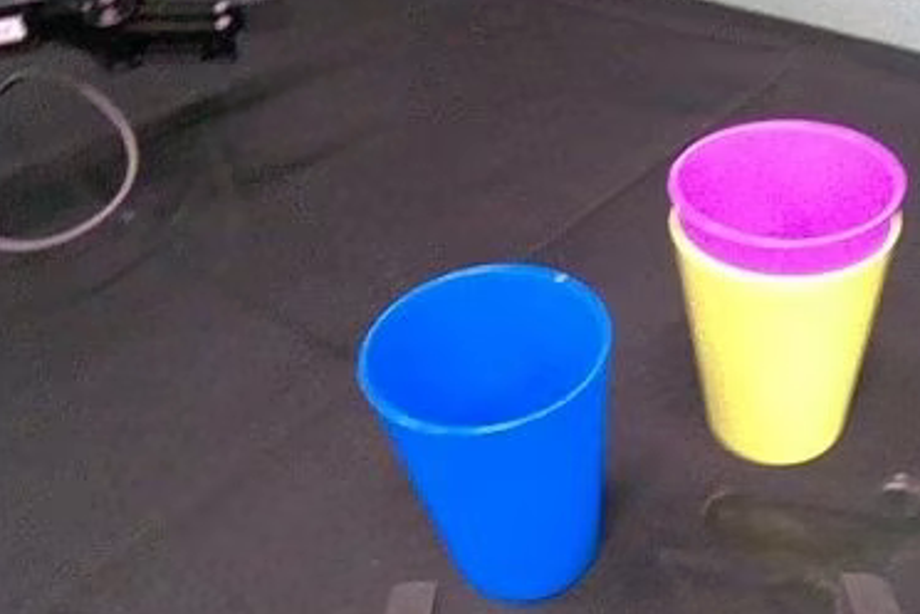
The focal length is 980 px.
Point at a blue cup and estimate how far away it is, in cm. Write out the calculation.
Position in the image: (485, 367)
Edge pixels: (471, 583), (490, 266)
Size in pixels = √((490 - 471)² + (583 - 266)²) = 318 px
True size ≈ 9.0 cm
Distance from the camera = focal length × true size / size in pixels = 980 × 9.0 / 318 = 27.7 cm
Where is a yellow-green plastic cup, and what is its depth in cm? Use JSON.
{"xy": [777, 337], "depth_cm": 26.9}
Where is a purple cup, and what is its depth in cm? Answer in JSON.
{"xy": [777, 196], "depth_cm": 30.4}
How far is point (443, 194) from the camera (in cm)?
46.2
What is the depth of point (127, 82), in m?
0.600
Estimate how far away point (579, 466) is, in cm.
24.9
